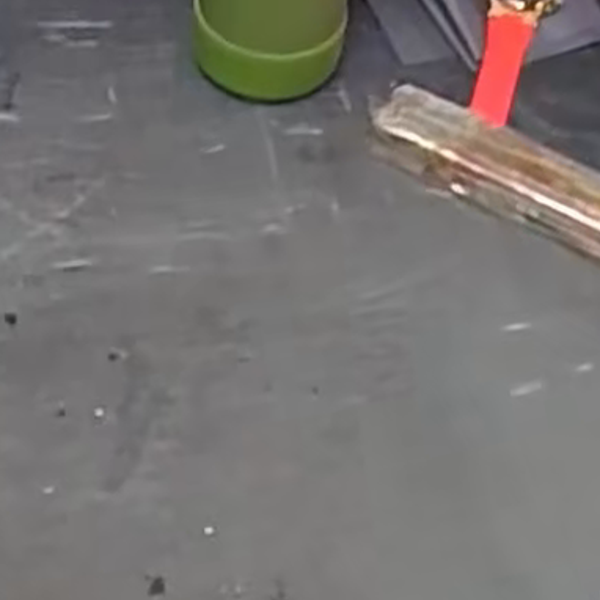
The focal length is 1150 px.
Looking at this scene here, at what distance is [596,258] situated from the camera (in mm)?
658

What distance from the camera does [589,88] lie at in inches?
29.75

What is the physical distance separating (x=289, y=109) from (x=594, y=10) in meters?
0.236

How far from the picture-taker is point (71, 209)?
64.0 centimetres

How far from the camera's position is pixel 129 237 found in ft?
2.076

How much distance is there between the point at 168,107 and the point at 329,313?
0.174 meters

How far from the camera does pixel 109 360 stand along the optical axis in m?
0.590

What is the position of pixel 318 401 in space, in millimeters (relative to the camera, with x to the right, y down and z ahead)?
(8, 50, 592)

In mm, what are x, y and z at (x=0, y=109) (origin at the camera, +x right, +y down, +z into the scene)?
(-181, -115, 676)

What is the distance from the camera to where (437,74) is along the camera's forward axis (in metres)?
0.742

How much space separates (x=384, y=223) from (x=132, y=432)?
19.7 cm

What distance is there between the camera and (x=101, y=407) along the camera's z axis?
22.60 inches

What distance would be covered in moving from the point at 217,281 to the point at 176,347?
48 millimetres

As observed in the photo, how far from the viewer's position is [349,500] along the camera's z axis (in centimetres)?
56.1

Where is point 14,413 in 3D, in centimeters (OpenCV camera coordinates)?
(-14.0, 5.6, 56.3)

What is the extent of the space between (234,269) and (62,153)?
12.5 cm

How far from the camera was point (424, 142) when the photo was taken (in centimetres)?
66.9
